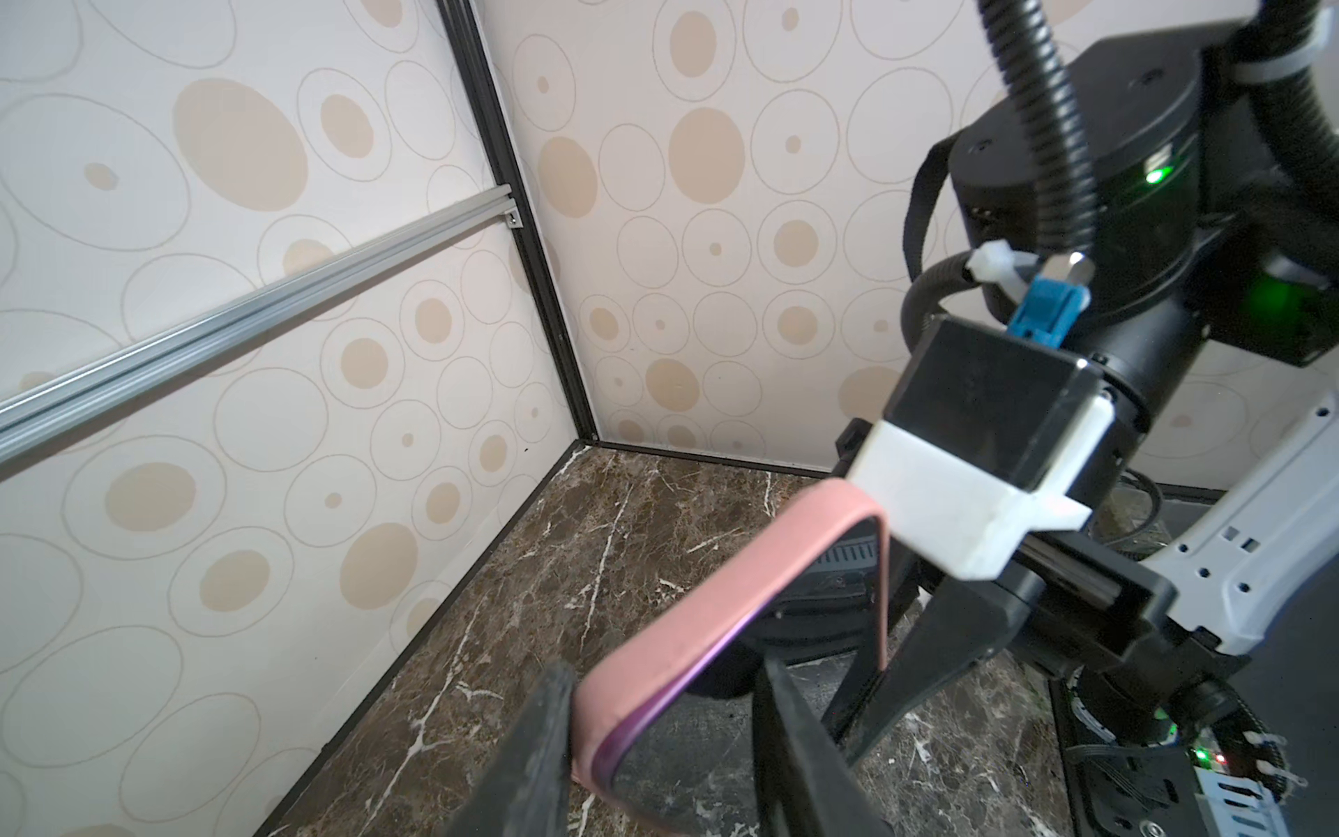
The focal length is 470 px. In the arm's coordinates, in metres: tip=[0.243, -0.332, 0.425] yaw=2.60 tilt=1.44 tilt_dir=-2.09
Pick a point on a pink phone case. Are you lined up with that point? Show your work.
Pink phone case: at (644, 675)
Where the gripper would land, going straight down: (659, 689)
Gap right in the image ≈ 0.000 m
Gap up in the image ≈ -0.006 m, after correcting for the viewing angle (in raw pixels, the point is above the landing spot)
Image right, in the arm's axes = (cos(yaw), sin(yaw)) = (cos(2.60), sin(2.60)) = (-0.857, 0.516)
Image up, in the arm's axes = (-sin(yaw), cos(yaw)) = (-0.516, -0.857)
Move = gap right × image right + gap up × image up = 0.000 × (-0.857, 0.516) + (-0.006) × (-0.516, -0.857) = (0.003, 0.005) m
New position = tip + move = (0.243, -0.332) + (0.003, 0.005) = (0.246, -0.327) m
Length of the move = √(0.003² + 0.005²) = 0.006 m
Lined up (within 0.02 m)? 0.006 < 0.02, so yes
